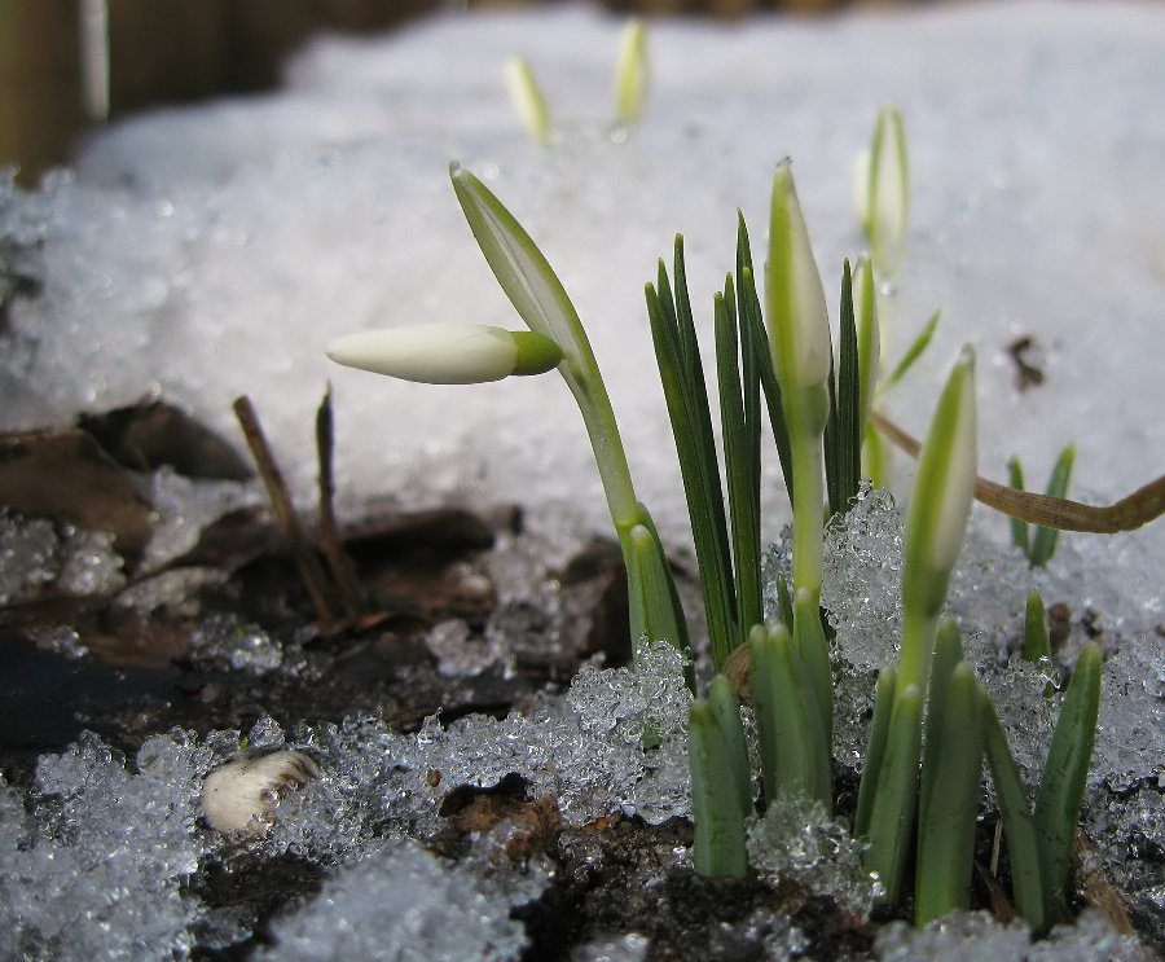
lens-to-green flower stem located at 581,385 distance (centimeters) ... 18.9
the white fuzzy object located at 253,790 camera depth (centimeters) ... 19.6
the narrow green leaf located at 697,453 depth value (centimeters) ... 19.4
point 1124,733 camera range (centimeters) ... 19.9
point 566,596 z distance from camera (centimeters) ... 25.8
